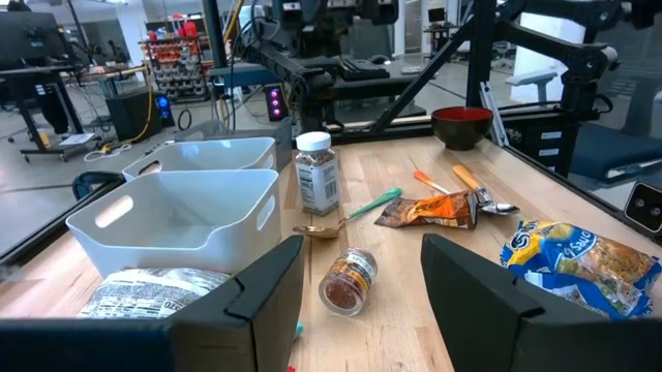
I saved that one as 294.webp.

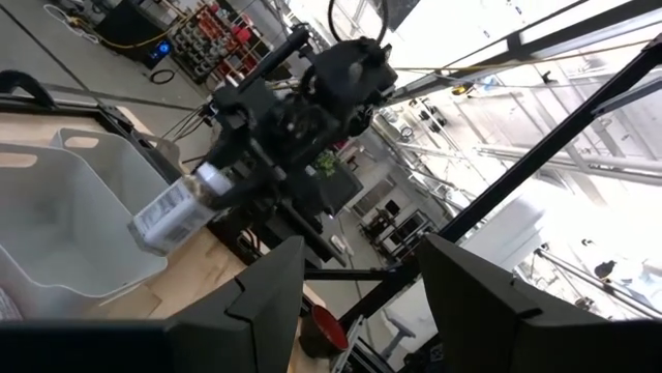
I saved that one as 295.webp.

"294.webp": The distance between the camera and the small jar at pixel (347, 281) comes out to 11.1 inches.
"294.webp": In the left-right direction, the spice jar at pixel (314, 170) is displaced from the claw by 1.4 inches to the left.
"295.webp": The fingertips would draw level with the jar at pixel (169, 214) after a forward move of 8.9 inches.
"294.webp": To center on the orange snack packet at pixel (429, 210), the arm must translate right.
